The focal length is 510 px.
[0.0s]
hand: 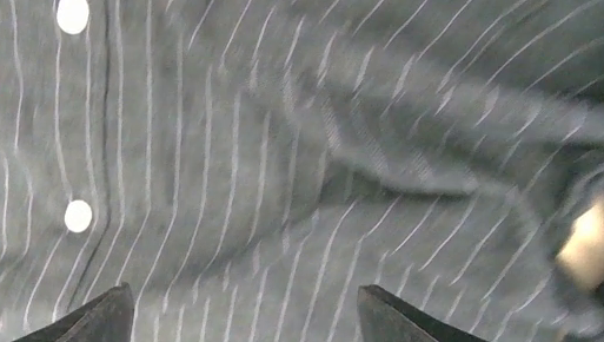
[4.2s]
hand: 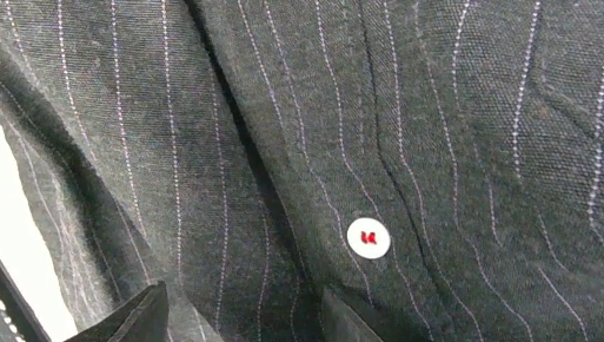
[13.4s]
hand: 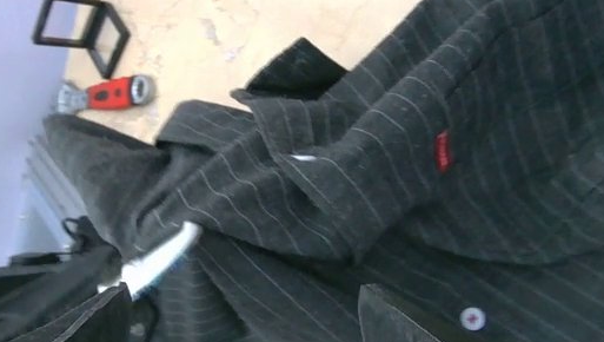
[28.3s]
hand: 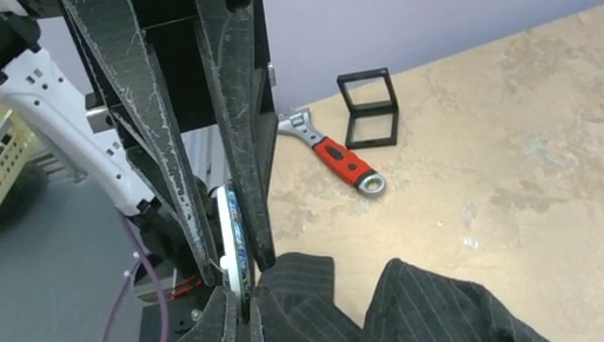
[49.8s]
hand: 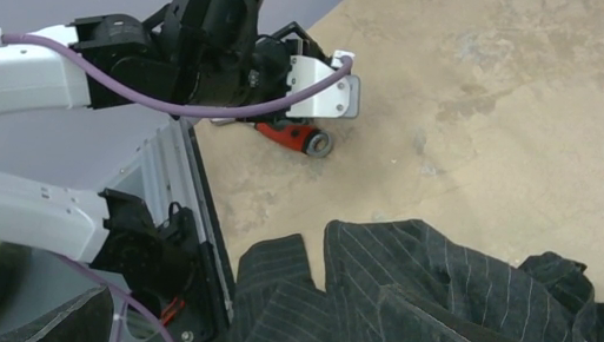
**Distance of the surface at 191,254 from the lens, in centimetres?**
62.7 centimetres

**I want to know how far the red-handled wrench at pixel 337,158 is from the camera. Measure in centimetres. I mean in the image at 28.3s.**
70.2 centimetres

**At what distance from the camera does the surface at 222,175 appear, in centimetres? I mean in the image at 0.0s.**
20.0 centimetres

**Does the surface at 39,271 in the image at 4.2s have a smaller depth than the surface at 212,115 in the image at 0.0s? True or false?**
False

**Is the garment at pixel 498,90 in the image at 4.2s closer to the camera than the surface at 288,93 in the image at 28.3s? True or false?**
True

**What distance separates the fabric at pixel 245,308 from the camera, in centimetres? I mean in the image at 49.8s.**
53.9 centimetres

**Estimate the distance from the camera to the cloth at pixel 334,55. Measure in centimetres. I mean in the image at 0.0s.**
18.1 centimetres

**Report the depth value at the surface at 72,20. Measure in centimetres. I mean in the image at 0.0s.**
18.3 centimetres

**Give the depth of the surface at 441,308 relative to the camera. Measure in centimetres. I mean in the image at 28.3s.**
40.1 centimetres

